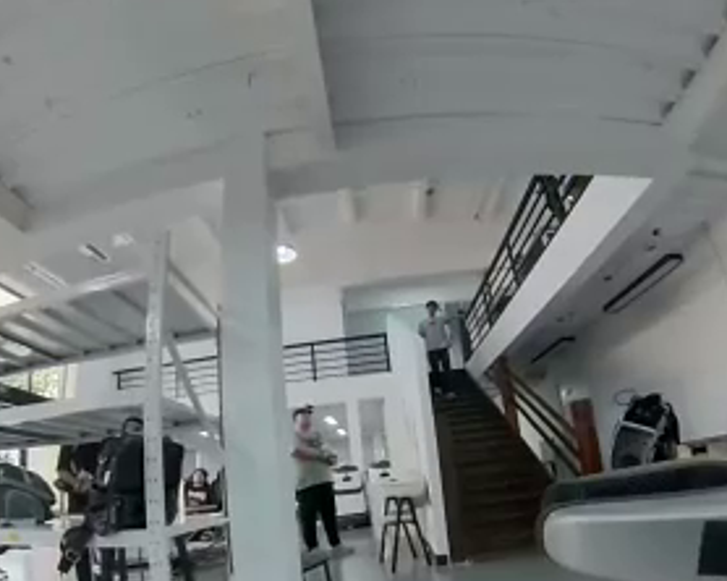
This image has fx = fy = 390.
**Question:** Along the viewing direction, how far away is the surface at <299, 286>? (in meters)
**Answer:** approximately 6.726 m

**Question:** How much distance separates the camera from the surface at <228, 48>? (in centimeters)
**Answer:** approximately 169.4 cm

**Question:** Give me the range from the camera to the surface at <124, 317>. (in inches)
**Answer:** approximately 61.3 in

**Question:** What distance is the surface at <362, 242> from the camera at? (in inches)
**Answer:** approximately 273.0 in

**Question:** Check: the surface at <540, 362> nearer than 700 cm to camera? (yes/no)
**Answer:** yes

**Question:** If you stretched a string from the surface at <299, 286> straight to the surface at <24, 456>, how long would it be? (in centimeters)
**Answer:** approximately 543.4 cm

